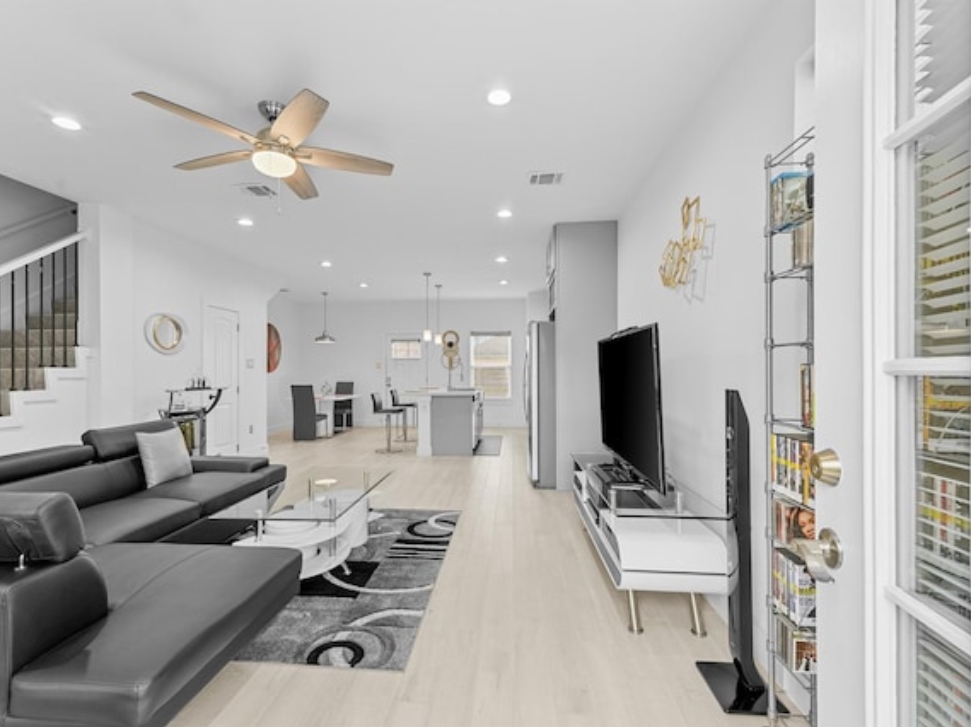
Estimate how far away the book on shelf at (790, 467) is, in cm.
169.1
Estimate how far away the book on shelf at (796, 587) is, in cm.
166.1
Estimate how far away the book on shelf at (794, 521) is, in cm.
172.6
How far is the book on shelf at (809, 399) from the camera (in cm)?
165.8
